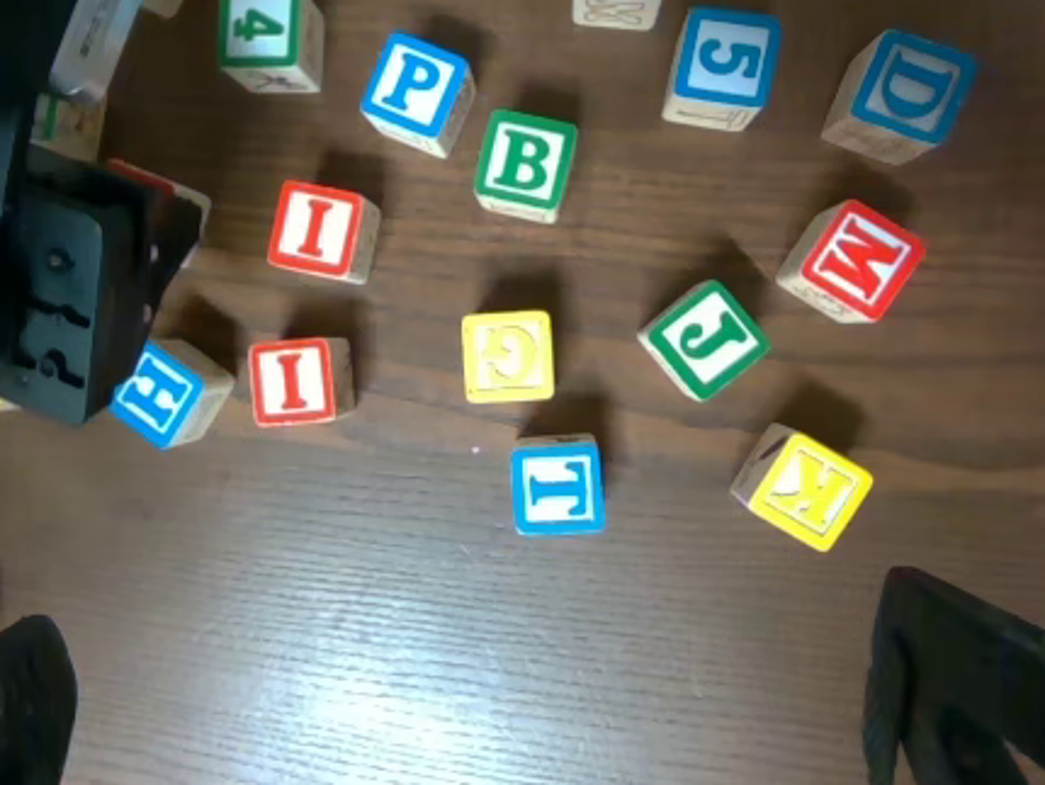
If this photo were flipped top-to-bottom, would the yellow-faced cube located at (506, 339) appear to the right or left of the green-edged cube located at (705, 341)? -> left
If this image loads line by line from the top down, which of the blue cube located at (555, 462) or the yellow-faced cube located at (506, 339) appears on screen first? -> the yellow-faced cube
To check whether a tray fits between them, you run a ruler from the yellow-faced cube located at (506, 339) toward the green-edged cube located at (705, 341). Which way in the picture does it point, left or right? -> right
